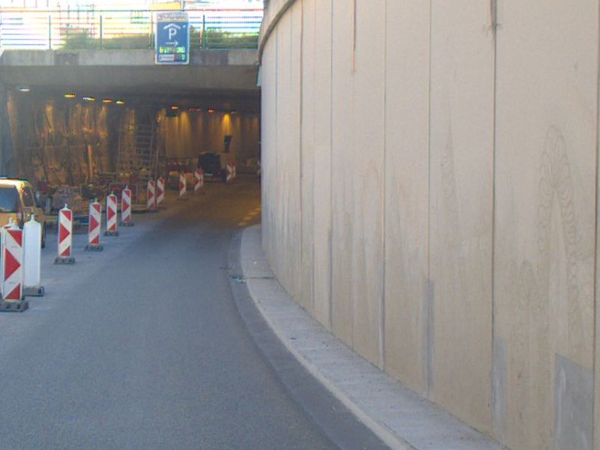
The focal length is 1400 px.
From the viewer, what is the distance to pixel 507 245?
9.29 m

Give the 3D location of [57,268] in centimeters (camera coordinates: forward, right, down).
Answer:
(2943, -514, 88)

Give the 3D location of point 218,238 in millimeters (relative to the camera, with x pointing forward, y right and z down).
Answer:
(41592, -2403, 363)

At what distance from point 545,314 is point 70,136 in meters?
53.3

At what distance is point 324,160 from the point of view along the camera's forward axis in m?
18.6

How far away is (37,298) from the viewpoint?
880 inches

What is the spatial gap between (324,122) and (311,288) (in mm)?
2812

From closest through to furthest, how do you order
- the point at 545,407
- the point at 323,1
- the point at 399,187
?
the point at 545,407 → the point at 399,187 → the point at 323,1

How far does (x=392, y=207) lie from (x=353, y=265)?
2.73 m

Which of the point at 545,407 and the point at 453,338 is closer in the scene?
the point at 545,407

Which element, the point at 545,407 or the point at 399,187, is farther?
the point at 399,187

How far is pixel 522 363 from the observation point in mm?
8996

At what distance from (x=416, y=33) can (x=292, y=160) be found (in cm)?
1154

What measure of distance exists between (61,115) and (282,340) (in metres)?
42.6

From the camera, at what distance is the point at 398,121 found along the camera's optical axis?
12934 millimetres

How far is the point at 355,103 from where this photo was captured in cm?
1553

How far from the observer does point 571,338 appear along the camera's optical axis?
8.01 m

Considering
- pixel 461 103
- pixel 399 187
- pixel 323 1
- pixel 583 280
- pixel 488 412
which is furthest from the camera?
pixel 323 1

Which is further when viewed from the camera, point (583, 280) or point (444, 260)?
point (444, 260)

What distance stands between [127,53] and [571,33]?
37853mm

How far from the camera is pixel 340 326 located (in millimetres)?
17065

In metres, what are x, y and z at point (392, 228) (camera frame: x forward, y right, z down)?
(13.32, 0.85, 0.03)

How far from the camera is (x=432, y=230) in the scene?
11.5 meters
